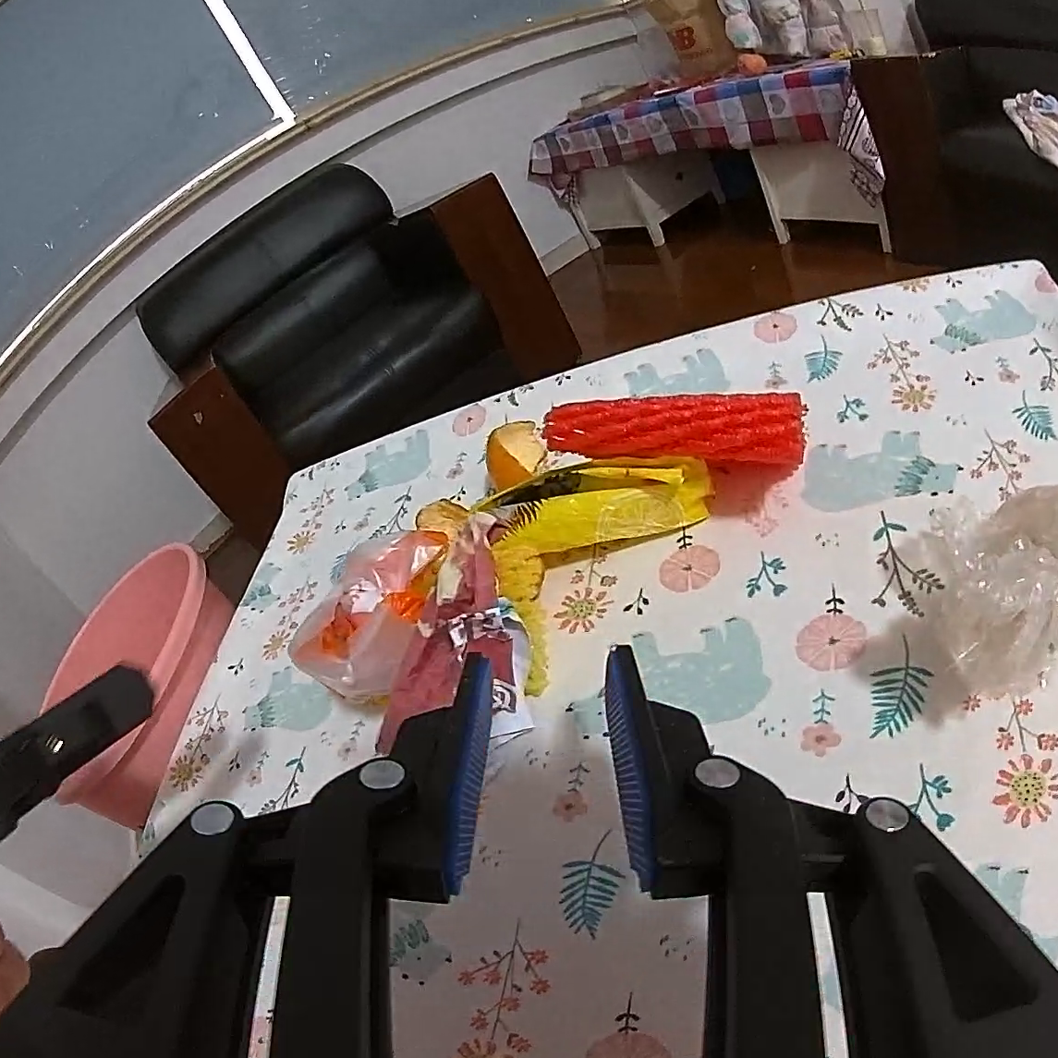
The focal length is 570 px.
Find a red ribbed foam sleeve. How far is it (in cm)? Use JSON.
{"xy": [683, 428], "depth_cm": 18.5}
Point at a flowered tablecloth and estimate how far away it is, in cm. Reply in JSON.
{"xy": [960, 834], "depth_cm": 9.8}
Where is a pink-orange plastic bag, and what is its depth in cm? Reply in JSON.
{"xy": [358, 632], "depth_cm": 17.8}
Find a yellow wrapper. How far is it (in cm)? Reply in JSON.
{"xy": [609, 503], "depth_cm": 20.8}
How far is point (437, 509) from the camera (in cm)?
23.9
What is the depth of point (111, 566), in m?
1.504
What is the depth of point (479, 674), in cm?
10.9
